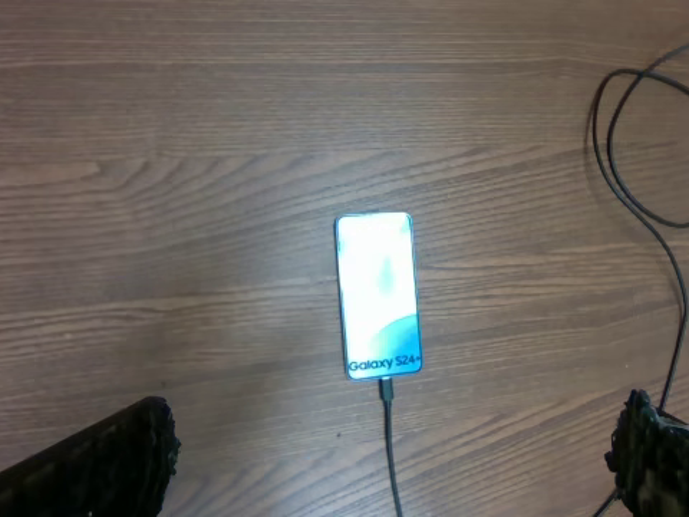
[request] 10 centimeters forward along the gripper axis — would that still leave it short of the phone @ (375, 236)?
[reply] Yes.
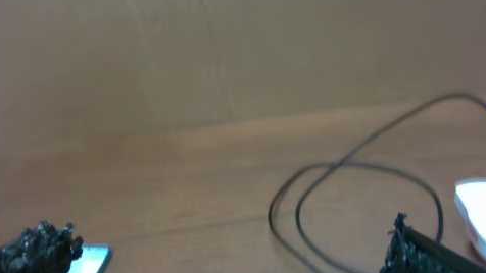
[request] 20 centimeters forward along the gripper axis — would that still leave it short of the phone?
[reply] Yes.
